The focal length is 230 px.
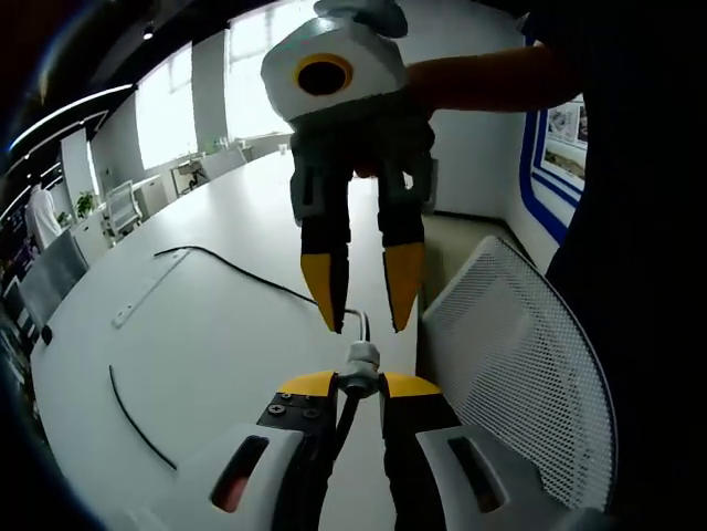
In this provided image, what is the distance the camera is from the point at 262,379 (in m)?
0.26

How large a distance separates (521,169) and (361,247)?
76.76 inches

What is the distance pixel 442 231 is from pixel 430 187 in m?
2.25

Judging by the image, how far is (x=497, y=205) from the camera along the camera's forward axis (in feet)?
7.19

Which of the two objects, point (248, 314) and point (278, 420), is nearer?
point (278, 420)

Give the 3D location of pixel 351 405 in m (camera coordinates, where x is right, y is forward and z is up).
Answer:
(-0.003, 0.104, -0.069)

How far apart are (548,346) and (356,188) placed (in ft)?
2.63

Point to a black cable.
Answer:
(345, 417)

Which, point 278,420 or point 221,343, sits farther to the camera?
point 221,343

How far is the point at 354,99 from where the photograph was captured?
0.10 meters

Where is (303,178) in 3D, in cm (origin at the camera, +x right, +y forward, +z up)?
(-3.4, 13.9, 5.7)

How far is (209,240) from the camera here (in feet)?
1.82

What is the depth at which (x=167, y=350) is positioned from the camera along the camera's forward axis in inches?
10.80

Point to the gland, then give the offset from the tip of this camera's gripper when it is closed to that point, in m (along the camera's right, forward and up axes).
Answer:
(358, 365), offset (-0.003, 0.003, 0.006)

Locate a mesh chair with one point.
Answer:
(520, 343)

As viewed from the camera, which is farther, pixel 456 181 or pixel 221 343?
pixel 456 181

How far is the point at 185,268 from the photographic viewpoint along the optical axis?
1.496ft

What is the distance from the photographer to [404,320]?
0.410 ft

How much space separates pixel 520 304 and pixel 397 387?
170 mm

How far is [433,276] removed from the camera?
167.0 cm
